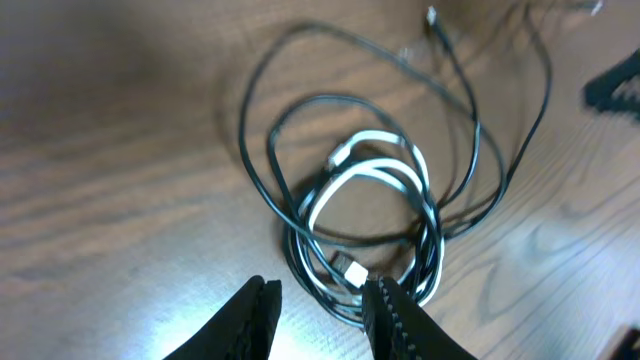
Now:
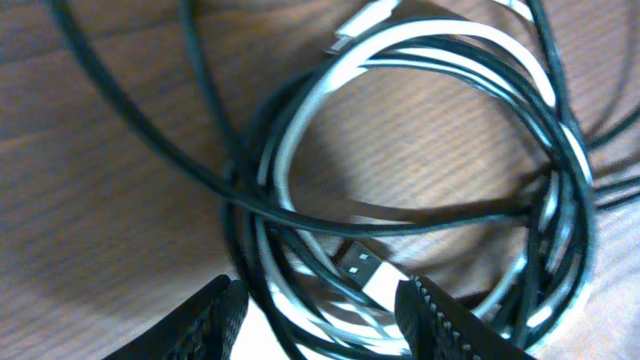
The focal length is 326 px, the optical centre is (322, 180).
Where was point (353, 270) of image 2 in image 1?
[339, 265]
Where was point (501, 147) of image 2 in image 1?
[401, 208]
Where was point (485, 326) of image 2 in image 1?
on the gripper
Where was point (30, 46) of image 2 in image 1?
[207, 166]
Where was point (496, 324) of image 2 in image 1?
[403, 288]
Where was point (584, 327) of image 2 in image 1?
[448, 299]
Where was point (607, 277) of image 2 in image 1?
[456, 273]
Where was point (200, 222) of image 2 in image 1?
[271, 243]
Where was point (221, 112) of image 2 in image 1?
[282, 193]
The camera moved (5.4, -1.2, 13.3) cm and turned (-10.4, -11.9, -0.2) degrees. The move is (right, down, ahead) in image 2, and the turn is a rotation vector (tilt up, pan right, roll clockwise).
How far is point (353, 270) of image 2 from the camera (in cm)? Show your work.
Same point in image 1: (339, 265)
Lens distortion: small
Without the rotation = (339, 265) rotated by (10.4, 11.9, 0.2) degrees = (407, 206)
Parallax in y = 206 - 270 = -64 px
Pixels from centre = 206 - 180 = 26 px
Depth = (focal length * move down - pixels from centre * move ahead) / parallax = (326 * (-1.2) - 26 * 13.3) / (-64) = (-391.2 - 345.8) / (-64) = -737 / (-64) = 11.5 cm
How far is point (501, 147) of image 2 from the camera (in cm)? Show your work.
Same point in image 1: (401, 208)
Lens distortion: small
Without the rotation = (401, 208) rotated by (10.4, 11.9, 0.2) degrees = (478, 149)
Parallax in x = 478 - 501 = -23 px
Pixels from centre = 478 - 322 = 156 px
Depth = (focal length * move right - pixels from centre * move ahead) / parallax = (326 * 5.4 - 156 * 13.3) / (-23) = (1760.4 - 2074.8) / (-23) = -314.4 / (-23) = 13.7 cm
